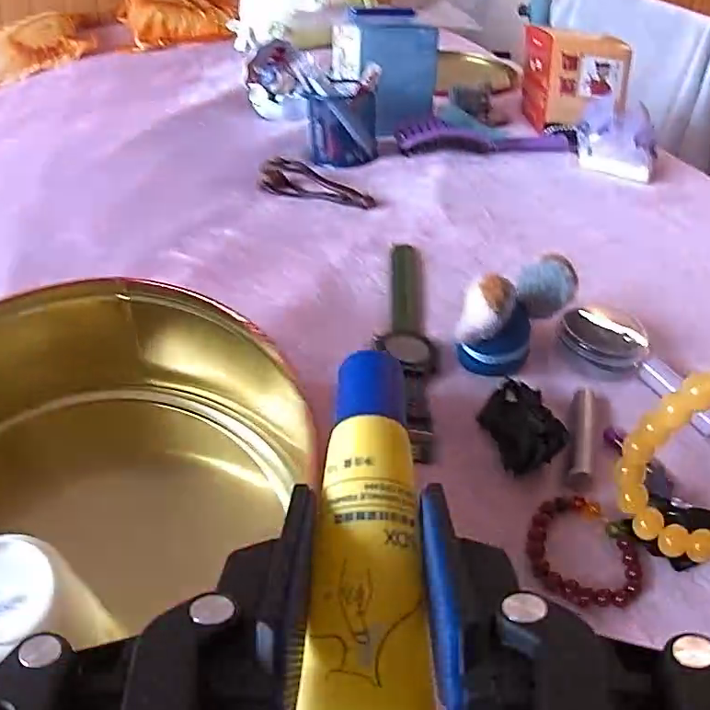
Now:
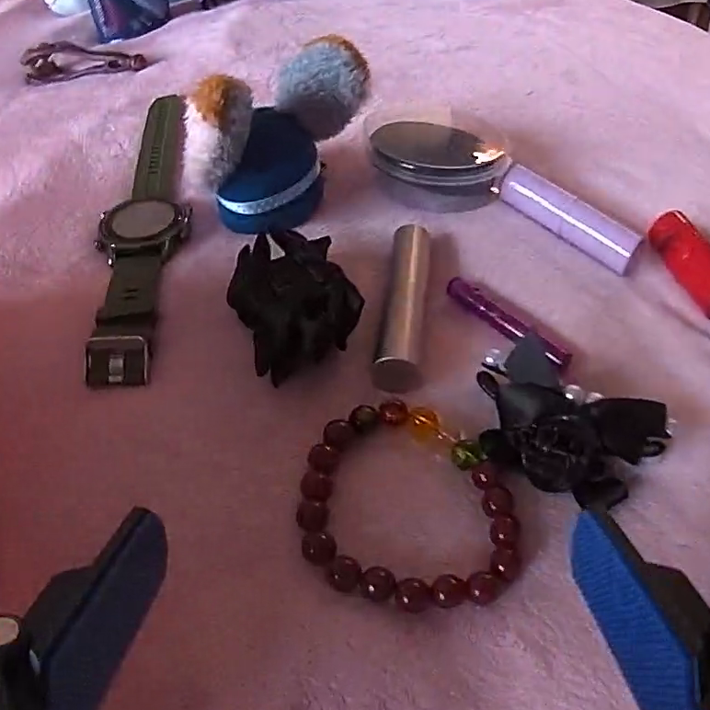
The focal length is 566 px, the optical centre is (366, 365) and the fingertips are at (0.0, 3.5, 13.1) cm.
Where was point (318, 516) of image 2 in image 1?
[539, 550]
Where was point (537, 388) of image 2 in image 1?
[658, 497]
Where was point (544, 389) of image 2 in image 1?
[660, 498]
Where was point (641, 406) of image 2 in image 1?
out of view
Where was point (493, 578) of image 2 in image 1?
[626, 595]
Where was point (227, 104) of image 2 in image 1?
[504, 297]
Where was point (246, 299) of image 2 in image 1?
[498, 423]
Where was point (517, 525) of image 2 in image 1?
[639, 570]
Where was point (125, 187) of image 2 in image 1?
[385, 317]
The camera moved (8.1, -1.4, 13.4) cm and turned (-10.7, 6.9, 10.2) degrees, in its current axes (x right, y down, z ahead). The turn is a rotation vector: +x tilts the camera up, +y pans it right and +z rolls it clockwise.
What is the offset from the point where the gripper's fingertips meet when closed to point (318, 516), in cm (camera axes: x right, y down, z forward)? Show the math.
Same point in image 1: (539, 550)
Lens distortion: too large to triangulate
Estimated depth ≈ 15.8 cm
Right of the camera ≈ -1.4 cm
Down from the camera ≈ 4.4 cm
Offset = (right, down, depth) − fingertips = (-1.4, 4.4, 15.8) − (0.0, 3.5, 13.1) = (-1.4, 0.9, 2.7) cm
Between the fingers? no
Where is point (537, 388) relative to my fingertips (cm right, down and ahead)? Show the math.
Same point in image 1: (658, 497)
Lens distortion: too large to triangulate
Estimated depth ≈ 17.0 cm
Right of the camera ≈ 5.3 cm
Down from the camera ≈ 0.7 cm
Offset = (right, down, depth) − fingertips = (5.3, 0.7, 17.0) − (0.0, 3.5, 13.1) = (5.3, -2.8, 3.9) cm
Between the fingers? no
